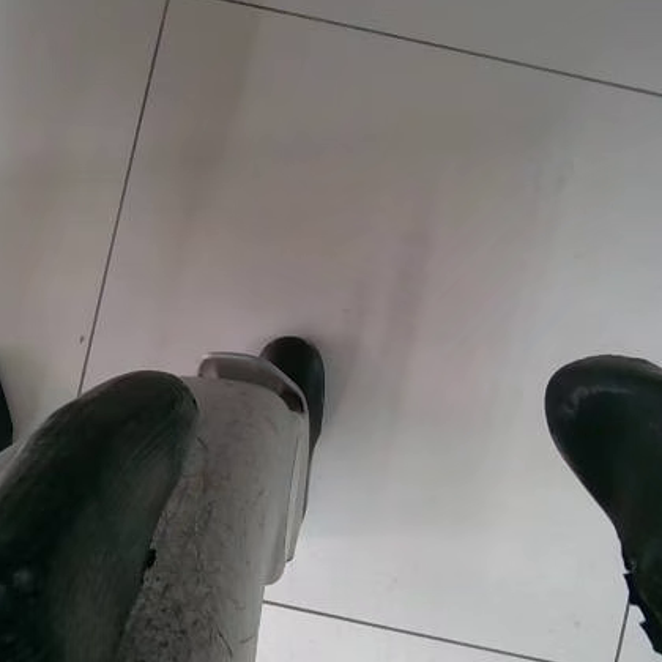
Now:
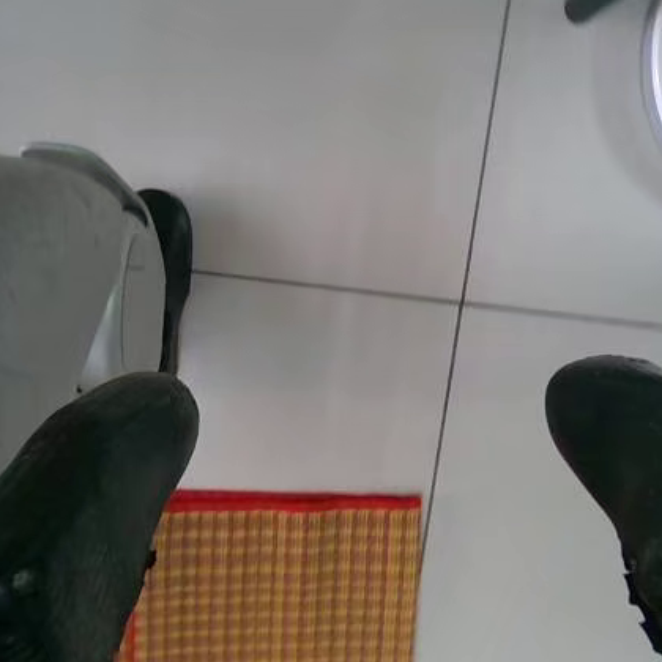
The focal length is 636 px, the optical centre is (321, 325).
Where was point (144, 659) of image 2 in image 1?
out of view
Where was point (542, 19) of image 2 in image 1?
out of view
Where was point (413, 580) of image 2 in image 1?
out of view
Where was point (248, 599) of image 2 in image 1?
out of view
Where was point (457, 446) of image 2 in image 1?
out of view
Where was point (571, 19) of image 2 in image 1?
out of view
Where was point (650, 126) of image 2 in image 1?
out of view
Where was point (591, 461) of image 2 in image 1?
on the gripper
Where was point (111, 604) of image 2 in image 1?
on the gripper
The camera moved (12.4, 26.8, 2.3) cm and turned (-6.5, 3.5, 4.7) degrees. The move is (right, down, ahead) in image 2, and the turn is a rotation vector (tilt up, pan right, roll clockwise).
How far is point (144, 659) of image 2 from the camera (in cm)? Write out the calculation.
Match in image 1: out of view, so can't triangulate
Depth by eye ≈ 61.7 cm
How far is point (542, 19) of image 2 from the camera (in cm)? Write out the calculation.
Match in image 1: out of view, so can't triangulate
Depth by eye ≈ 56.5 cm
